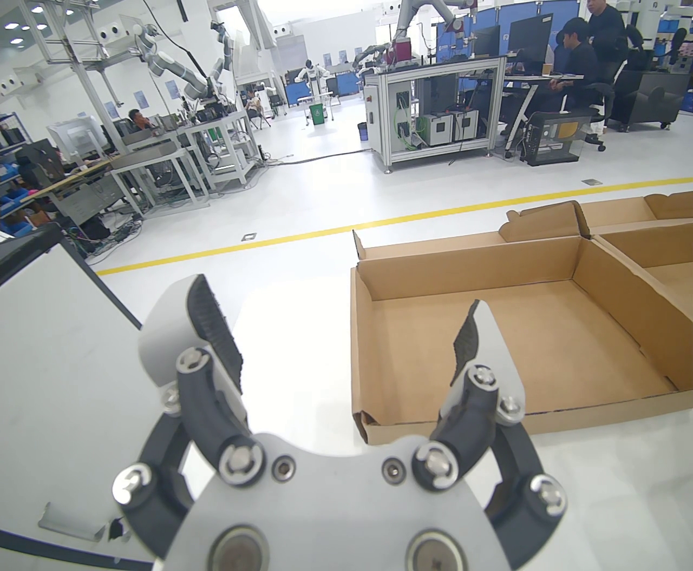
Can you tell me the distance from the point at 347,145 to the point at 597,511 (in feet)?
14.613

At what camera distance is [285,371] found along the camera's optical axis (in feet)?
1.105

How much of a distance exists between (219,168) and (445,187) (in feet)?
9.344

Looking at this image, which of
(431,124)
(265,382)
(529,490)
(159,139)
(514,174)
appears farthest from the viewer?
(159,139)

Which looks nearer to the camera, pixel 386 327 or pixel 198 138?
pixel 386 327

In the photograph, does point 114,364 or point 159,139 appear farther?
point 159,139

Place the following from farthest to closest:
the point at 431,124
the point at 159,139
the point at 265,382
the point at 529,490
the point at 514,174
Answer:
the point at 159,139
the point at 431,124
the point at 514,174
the point at 265,382
the point at 529,490

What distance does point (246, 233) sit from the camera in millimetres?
2387

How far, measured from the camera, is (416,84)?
108.78 inches

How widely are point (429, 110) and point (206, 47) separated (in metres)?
4.009

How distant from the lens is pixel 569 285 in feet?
1.146

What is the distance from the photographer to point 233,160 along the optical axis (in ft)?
10.517

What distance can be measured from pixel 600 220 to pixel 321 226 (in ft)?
6.235

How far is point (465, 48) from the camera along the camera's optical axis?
2640 millimetres

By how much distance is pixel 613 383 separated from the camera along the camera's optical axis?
239 mm

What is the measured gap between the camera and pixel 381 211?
7.368ft

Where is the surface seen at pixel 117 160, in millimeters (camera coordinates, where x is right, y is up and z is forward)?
(-2683, 1563, 2967)

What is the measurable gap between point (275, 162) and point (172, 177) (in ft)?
4.718

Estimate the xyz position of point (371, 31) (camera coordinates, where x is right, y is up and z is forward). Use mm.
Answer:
(604, 4677, 4419)

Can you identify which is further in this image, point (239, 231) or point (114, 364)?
point (239, 231)

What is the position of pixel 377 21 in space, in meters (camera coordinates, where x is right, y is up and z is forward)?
(0.700, 4.771, 4.310)

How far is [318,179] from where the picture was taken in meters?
3.080

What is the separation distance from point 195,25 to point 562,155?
5.777 metres
